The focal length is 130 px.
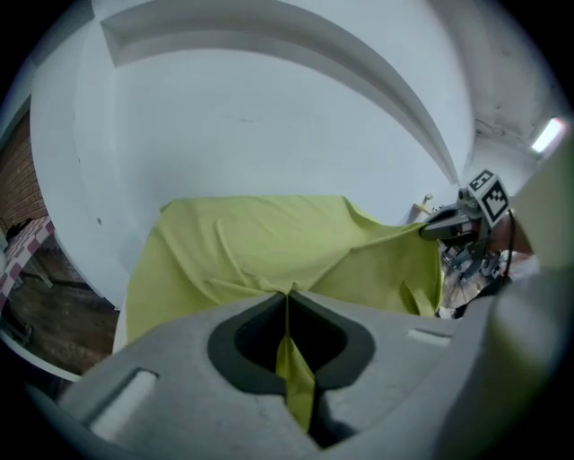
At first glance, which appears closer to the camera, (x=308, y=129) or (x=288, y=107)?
(x=288, y=107)

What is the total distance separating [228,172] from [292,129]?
1.082 feet

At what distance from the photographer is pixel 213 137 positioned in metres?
0.421

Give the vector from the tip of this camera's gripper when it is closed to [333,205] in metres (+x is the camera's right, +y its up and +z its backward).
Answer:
(0.198, 0.151, -0.470)

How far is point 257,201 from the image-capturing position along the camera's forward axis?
1.531ft

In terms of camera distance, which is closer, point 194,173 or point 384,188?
point 194,173

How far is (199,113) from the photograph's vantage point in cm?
35.2

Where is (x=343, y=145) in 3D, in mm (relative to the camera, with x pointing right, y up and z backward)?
(292, 429, -613)

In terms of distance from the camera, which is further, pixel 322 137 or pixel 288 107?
pixel 322 137

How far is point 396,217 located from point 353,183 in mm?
951

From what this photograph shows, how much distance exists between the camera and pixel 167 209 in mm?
355

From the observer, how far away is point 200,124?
376 mm

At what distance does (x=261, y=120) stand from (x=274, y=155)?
155 mm

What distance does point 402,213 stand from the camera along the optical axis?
49.68 inches

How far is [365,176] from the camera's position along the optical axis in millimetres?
781

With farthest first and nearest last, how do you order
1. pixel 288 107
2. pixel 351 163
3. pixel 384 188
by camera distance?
pixel 384 188 > pixel 351 163 > pixel 288 107

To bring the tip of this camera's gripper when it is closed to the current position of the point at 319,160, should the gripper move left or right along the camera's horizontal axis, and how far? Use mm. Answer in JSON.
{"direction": "right", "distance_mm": 156}

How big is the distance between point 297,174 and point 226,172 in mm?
324

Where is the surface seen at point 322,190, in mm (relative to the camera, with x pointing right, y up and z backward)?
(198, 208, -728)

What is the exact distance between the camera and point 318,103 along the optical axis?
0.463 metres

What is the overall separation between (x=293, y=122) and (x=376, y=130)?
532 mm

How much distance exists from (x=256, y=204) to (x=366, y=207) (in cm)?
88.7

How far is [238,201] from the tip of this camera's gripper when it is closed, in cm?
40.5

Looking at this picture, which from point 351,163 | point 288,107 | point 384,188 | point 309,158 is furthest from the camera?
point 384,188

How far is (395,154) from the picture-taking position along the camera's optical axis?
0.763m

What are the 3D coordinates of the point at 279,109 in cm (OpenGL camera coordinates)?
(-3.0, 47.1, -43.8)
